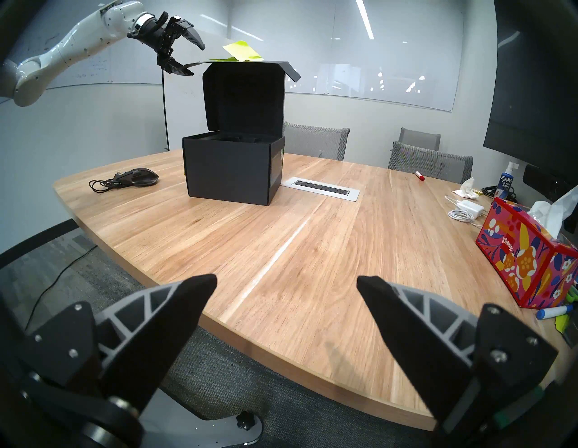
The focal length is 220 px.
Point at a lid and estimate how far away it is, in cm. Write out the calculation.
Pixel: (243, 92)
Edges: (203, 92), (283, 99)
Size in pixels = √((283 - 203)² + (99 - 92)²) = 80 px
True size ≈ 22.7 cm
Depth = focal length × true size / size in pixels = 220 × 22.7 / 80 = 62.4 cm
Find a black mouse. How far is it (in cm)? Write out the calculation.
Pixel: (139, 176)
Edges: (113, 178), (158, 176)
Size in pixels = √((158 - 113)² + (178 - 176)²) = 45 px
True size ≈ 13.6 cm
Depth = focal length × true size / size in pixels = 220 × 13.6 / 45 = 66.5 cm
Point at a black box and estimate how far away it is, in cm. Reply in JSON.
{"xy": [233, 162], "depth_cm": 52.2}
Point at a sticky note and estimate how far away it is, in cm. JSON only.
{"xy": [239, 50], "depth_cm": 47.1}
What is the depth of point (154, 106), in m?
2.192
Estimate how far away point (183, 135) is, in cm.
234.4
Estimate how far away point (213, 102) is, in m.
0.620
